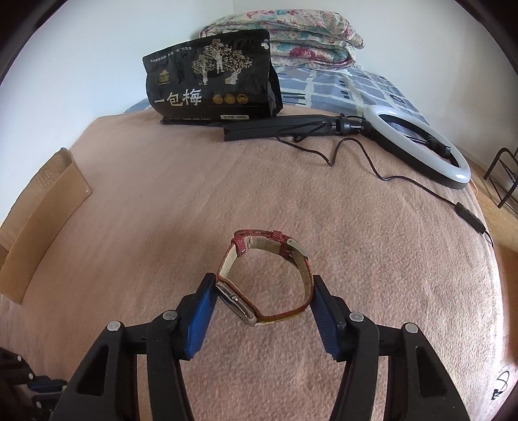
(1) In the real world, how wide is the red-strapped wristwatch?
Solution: 0.055 m
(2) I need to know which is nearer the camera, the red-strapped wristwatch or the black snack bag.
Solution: the red-strapped wristwatch
